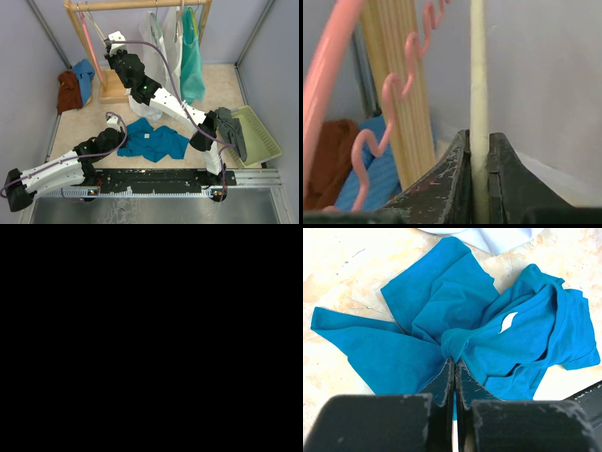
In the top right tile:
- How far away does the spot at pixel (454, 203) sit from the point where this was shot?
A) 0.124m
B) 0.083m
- B
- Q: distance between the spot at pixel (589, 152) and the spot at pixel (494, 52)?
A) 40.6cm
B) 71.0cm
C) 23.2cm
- C
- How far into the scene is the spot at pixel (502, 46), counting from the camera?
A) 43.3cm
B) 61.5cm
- B
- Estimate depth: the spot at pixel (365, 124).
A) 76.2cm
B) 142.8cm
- A
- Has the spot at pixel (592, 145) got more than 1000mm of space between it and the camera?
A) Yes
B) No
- B
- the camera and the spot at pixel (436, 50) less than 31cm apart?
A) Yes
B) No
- B
